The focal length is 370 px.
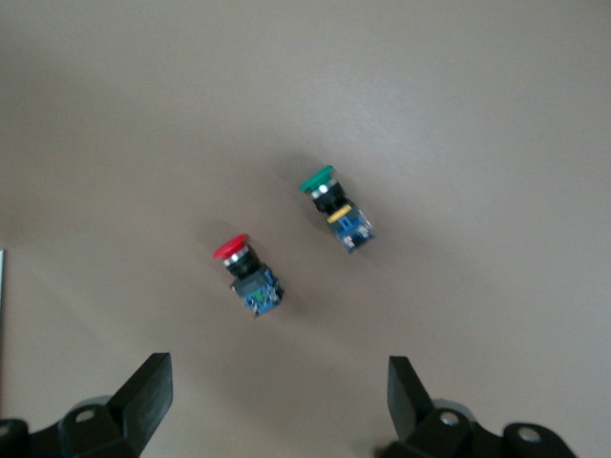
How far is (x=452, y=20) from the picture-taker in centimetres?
32.1

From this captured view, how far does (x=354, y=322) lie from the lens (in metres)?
0.387

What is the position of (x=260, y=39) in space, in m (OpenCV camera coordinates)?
(-0.045, -0.179, 0.344)

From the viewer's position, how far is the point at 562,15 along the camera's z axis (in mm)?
310

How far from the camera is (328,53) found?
13.34 inches

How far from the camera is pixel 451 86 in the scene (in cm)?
33.2

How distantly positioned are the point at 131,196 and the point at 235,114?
143 millimetres

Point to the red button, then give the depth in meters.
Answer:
(247, 275), 0.365 meters

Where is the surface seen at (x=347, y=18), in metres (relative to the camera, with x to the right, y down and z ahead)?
(0.036, -0.191, 0.331)

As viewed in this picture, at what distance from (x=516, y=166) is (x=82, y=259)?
18.13 inches

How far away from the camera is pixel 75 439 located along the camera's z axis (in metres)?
0.097

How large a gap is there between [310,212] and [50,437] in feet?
0.943

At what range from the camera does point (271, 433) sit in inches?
16.84

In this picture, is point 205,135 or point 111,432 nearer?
point 111,432

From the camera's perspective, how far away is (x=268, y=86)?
13.82 inches

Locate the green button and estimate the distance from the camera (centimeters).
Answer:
(336, 210), 33.4 centimeters

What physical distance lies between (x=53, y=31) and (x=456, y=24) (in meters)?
0.388

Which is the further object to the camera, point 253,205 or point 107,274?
point 107,274

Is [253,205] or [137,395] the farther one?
[253,205]
